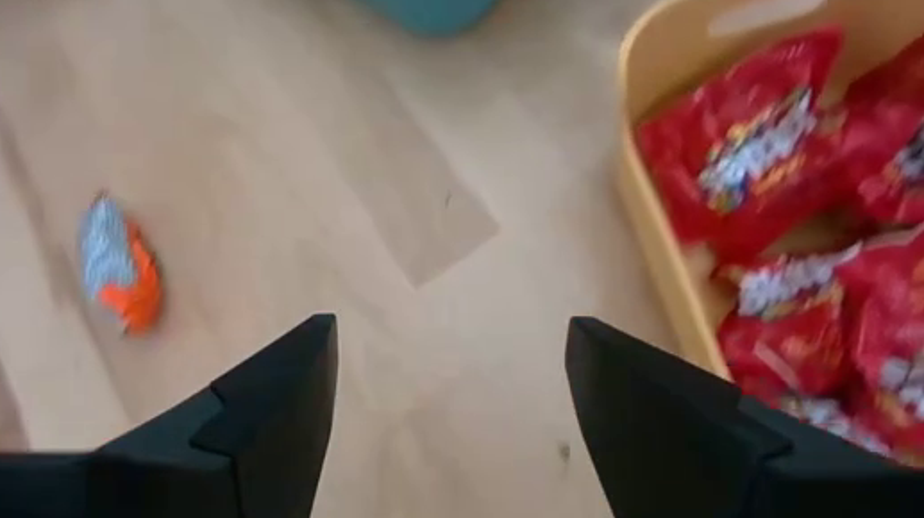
Compared with the spot now at the image centre, does the red candy pack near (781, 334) slip out of the picture later or earlier when the camera turns left? Return JSON.

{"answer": "earlier"}

If the gripper must move toward the red candy pack, should it shift left or right in this view? Return JSON.

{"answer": "right"}

